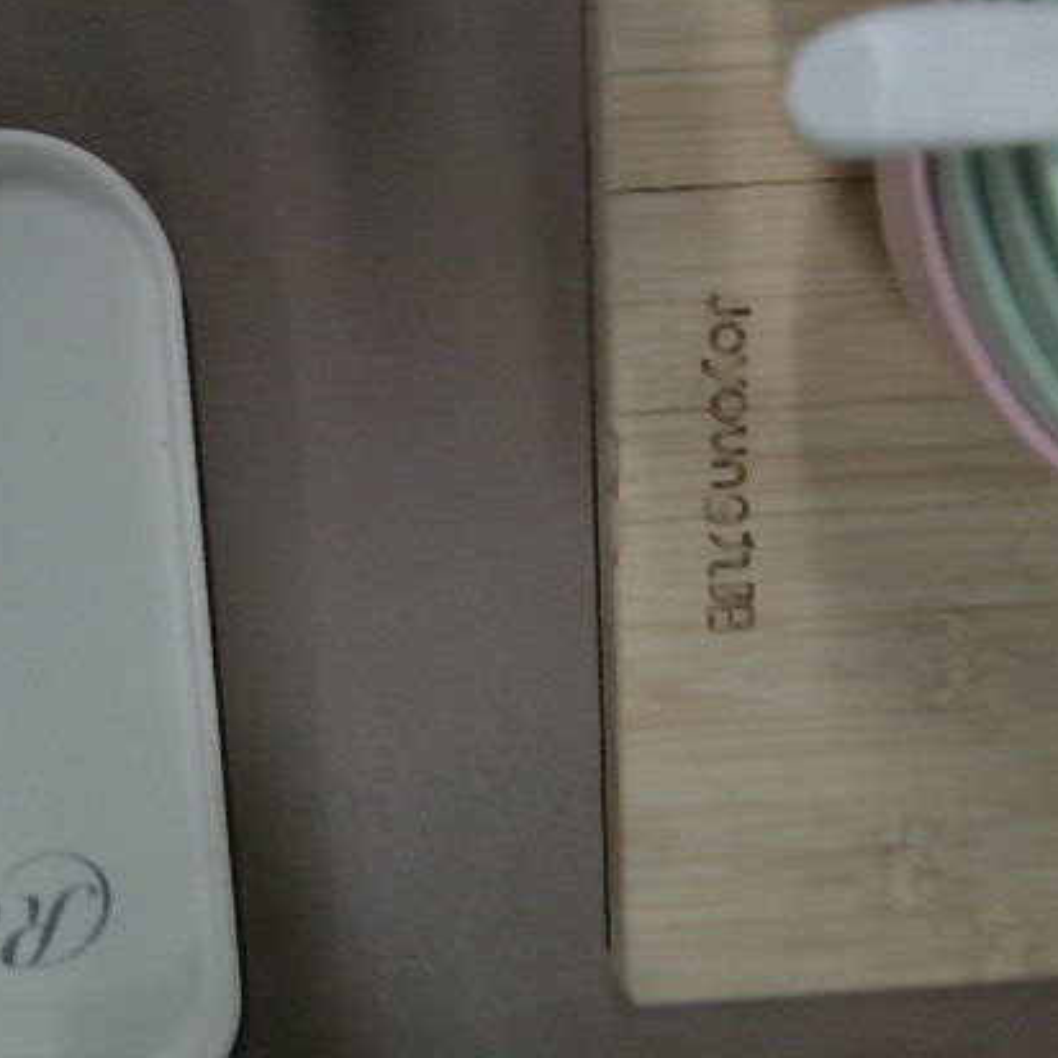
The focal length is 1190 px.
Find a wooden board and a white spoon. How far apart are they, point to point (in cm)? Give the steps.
Wooden board: pixel (892, 686), depth: about 25.3 cm
White spoon: pixel (948, 75), depth: about 13.6 cm
Difference in the image plane: about 10.6 cm
Depth difference = 25.3 - 13.6 = 11.7 cm
Total distance = sqrt(difference in the image plane^2 + depth difference^2) = sqrt(10.6^2 + 11.7^2) = 15.8 cm
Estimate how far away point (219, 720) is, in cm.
27.0
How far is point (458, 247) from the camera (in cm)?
25.6
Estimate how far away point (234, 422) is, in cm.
26.0
